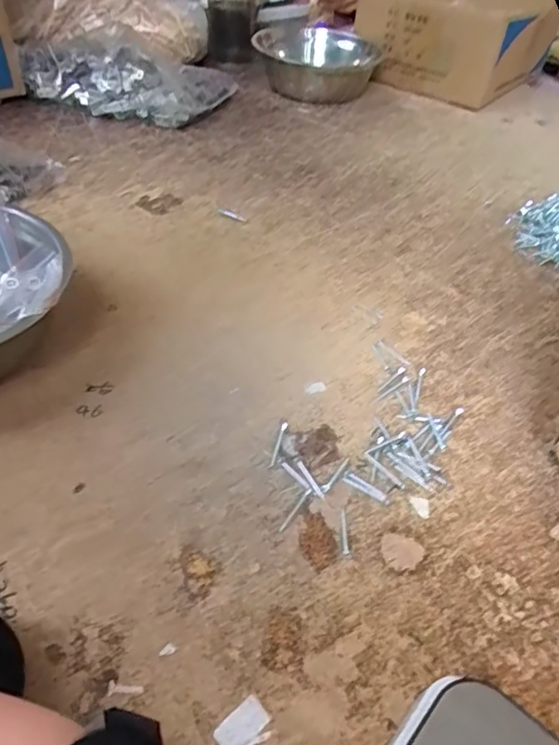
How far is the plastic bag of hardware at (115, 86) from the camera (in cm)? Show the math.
Edges: (19, 54), (236, 91)
Actual size ≈ 31.1 cm
Apparent size = √((236 - 19)² + (91 - 54)²) = 220 px
Focal length ≈ 540 px
Distance = focal length · actual size / apparent size = 540 · 31.1 / 220 = 76.3 cm
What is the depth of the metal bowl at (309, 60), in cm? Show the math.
Edges: (254, 48), (382, 49)
Actual size ≈ 20.8 cm
Apparent size = √((382 - 254)² + (49 - 48)²) = 128 px
Distance = focal length · actual size / apparent size = 540 · 20.8 / 128 = 87.8 cm
